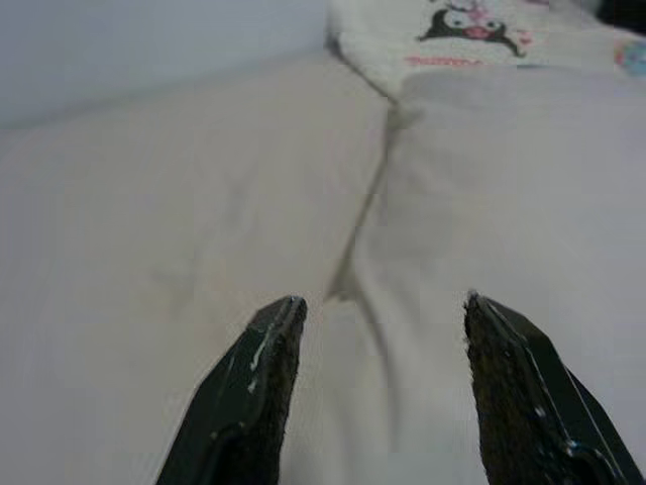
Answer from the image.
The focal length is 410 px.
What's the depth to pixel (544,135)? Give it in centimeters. From the lens, pixel (544,135) is about 38.5 cm away.
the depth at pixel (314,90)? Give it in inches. In camera coordinates, pixel (314,90) has a depth of 30.9 in.
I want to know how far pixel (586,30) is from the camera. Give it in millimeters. The z-distance from the camera to pixel (586,30) is 885 mm.
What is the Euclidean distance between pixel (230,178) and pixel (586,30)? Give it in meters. The distance separating pixel (230,178) and pixel (586,30) is roughly 0.844 m.
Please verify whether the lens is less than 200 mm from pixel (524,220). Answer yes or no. No
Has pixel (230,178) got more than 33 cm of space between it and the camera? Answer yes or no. Yes
